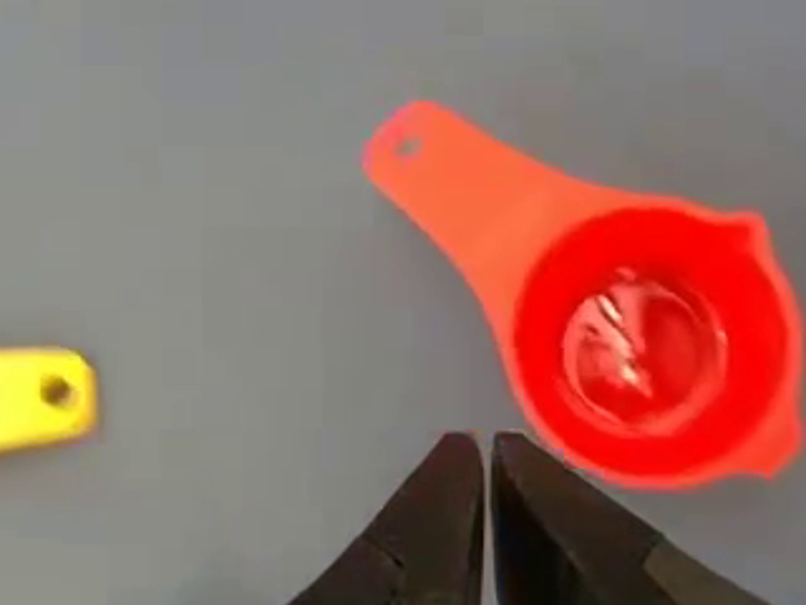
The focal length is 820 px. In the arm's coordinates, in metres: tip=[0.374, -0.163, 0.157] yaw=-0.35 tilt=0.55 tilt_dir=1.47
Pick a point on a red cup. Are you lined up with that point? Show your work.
Red cup: pixel (630, 283)
Spot straight below the gripper: (517, 472)
Error right in the image ≈ 0.036 m
Error up in the image ≈ 0.056 m
Image right, in the arm's axes = (cos(yaw), sin(yaw)) = (cos(-0.35), sin(-0.35)) = (0.939, -0.343)
Image up, in the arm's axes = (-sin(yaw), cos(yaw)) = (0.343, 0.939)
Move = error right × image right + error up × image up = 0.036 × (0.939, -0.343) + 0.056 × (0.343, 0.939) = (0.053, 0.040) m
New position = tip + move = (0.374, -0.163) + (0.053, 0.040) = (0.427, -0.123) m
Distance to move = √(0.053² + 0.040²) = 0.066 m
Lined up (within 0.02 m)? 0.066 ≥ 0.02, so no
